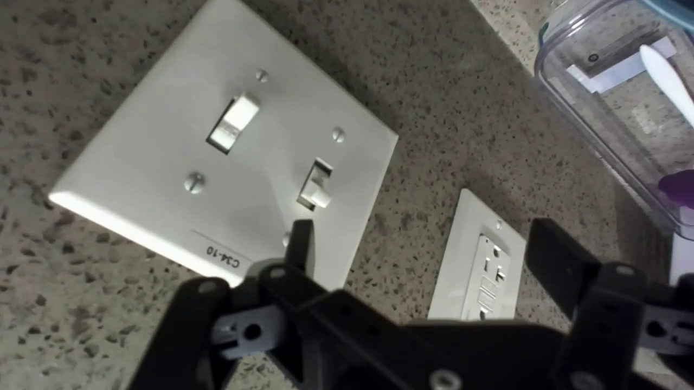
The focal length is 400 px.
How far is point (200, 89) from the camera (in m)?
0.16
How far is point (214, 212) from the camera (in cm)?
15.4
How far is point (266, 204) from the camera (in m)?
0.17
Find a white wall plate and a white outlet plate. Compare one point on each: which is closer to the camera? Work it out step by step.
White wall plate: at (215, 229), depth ~ 15.3 cm
White outlet plate: at (485, 245), depth ~ 24.7 cm
Depths: 15.3 < 24.7
Answer: white wall plate
